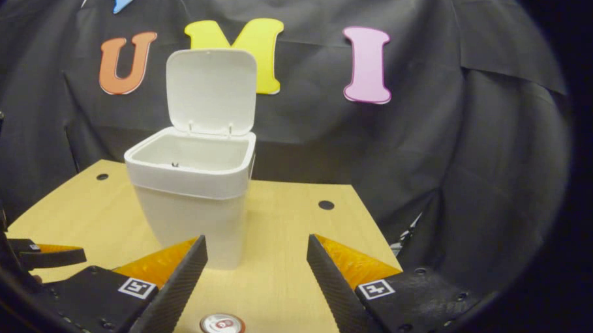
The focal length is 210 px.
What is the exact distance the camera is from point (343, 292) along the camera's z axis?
3.23 inches

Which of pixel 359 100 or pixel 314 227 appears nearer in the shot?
pixel 314 227

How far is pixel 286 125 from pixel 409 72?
489 millimetres

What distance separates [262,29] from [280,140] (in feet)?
1.384

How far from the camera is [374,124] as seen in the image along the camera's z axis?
658 millimetres

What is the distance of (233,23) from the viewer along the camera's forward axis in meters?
0.502

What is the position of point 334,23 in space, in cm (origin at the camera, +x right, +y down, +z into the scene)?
(15.3, -51.9, 52.6)

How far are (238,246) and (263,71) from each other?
55.3 centimetres

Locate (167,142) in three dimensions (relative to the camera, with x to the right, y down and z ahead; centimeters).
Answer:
(-25.6, -5.2, 36.0)

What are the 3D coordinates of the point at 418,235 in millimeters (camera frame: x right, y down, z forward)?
(602, 383, 826)

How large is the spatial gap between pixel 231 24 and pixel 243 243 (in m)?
0.737

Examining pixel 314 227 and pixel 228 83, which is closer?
pixel 228 83

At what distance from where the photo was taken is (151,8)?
1.378ft

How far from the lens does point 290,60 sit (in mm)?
572

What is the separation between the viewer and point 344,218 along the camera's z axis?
59.8 cm

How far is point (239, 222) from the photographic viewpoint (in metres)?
0.308

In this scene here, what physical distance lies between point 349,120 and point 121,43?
95.0 cm

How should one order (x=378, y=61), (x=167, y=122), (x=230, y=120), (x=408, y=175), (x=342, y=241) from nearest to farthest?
(x=230, y=120) → (x=342, y=241) → (x=378, y=61) → (x=167, y=122) → (x=408, y=175)

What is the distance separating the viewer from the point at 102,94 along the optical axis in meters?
0.517

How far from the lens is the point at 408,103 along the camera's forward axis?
62.2 cm

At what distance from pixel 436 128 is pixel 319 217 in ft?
1.874

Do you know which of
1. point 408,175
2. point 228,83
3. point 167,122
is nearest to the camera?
point 228,83

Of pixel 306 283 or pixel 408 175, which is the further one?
pixel 408 175
